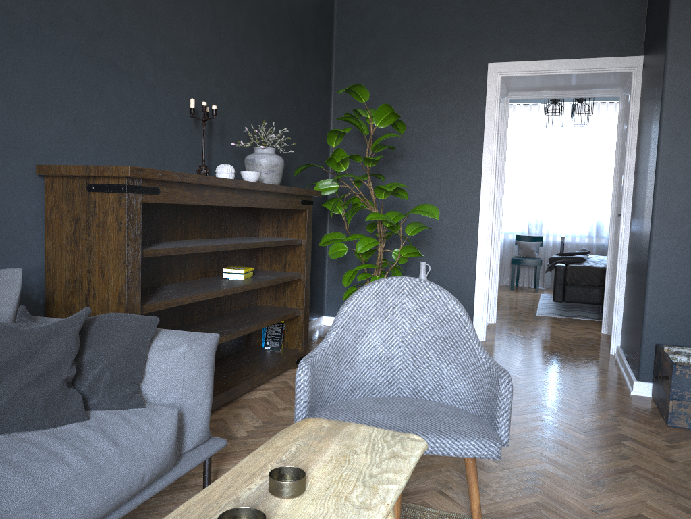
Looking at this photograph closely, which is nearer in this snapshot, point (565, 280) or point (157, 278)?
point (157, 278)

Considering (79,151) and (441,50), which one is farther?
(441,50)

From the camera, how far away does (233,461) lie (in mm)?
2438

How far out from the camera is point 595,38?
181 inches

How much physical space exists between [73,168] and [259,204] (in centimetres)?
114

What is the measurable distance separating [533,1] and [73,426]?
4575 mm

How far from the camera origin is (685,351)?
327 centimetres

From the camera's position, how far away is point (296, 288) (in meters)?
4.06

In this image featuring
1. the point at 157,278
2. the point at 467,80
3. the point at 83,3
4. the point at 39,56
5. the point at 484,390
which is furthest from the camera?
the point at 467,80

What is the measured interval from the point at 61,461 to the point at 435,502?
1.28 meters

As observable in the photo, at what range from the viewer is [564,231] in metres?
9.42

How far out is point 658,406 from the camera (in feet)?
10.9

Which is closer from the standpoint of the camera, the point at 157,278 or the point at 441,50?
the point at 157,278

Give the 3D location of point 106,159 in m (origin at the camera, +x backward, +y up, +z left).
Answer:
(-2.76, 0.51, 1.10)

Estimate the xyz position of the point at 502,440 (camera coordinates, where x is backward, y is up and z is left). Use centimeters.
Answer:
(-176, -51, -46)

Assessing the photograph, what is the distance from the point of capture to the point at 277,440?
1.25 m

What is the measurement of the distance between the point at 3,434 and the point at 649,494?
2221mm

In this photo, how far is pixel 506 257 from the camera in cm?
936

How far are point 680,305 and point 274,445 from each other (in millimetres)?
3127

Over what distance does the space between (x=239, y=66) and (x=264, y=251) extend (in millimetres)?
1215

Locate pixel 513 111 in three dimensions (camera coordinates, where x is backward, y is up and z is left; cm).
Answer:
(-911, 240, -256)

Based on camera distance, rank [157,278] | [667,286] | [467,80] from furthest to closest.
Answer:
1. [467,80]
2. [667,286]
3. [157,278]

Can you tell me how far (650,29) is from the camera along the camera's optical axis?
13.8ft
